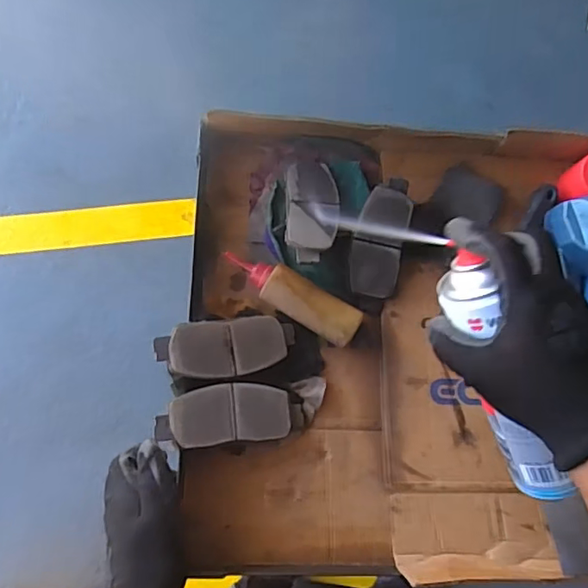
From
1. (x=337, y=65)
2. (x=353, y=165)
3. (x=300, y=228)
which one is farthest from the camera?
(x=337, y=65)

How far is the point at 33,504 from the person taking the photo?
4.419 feet

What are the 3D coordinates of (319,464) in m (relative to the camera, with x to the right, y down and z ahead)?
(0.026, 0.172, 0.555)

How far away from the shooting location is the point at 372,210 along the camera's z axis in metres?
0.597

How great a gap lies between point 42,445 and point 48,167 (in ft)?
2.639

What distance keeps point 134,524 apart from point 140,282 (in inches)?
47.22

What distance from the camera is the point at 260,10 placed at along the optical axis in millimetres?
2002

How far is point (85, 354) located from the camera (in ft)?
4.916

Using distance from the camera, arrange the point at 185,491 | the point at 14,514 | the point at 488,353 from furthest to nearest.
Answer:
the point at 14,514, the point at 185,491, the point at 488,353

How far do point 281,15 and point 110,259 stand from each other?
1127 millimetres

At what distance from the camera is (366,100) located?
6.653 feet

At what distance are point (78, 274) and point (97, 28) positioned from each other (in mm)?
968

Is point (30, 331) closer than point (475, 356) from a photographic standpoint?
No

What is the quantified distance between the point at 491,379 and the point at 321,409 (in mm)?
237

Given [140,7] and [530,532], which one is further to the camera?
[140,7]

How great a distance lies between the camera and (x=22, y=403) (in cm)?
140.7

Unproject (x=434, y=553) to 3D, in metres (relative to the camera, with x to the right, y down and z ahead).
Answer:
(0.135, 0.250, 0.526)

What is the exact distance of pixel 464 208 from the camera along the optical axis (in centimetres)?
64.4

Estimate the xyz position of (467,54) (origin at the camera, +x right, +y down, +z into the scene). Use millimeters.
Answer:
(639, -881, 2016)

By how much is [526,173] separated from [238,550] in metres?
0.541

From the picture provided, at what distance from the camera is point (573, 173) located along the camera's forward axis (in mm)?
634

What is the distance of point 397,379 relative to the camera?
58.9cm

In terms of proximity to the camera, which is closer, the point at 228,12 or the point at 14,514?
the point at 14,514
